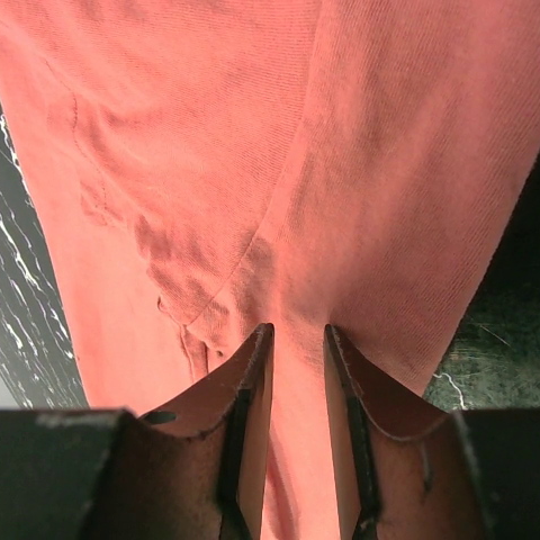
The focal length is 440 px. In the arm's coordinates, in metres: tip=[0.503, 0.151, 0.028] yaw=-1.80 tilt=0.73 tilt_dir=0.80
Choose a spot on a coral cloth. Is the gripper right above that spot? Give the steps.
Coral cloth: at (298, 331)
Where the gripper would land: (306, 324)
Error right in the picture ≈ -0.004 m
Error up in the picture ≈ -0.004 m
Picture right, in the arm's axes = (cos(yaw), sin(yaw)) = (cos(-1.80), sin(-1.80)) = (-0.227, -0.974)
Picture up, in the arm's axes = (-sin(yaw), cos(yaw)) = (0.974, -0.227)
Move = error right × picture right + error up × picture up = -0.004 × (-0.227, -0.974) + (-0.004) × (0.974, -0.227) = (-0.003, 0.005) m
Target = tip + move = (0.503, 0.151) + (-0.003, 0.005) = (0.500, 0.156) m
Distance to move = √((-0.003)² + 0.005²) = 0.006 m
Lined up (within 0.02 m)? 0.006 < 0.02, so yes
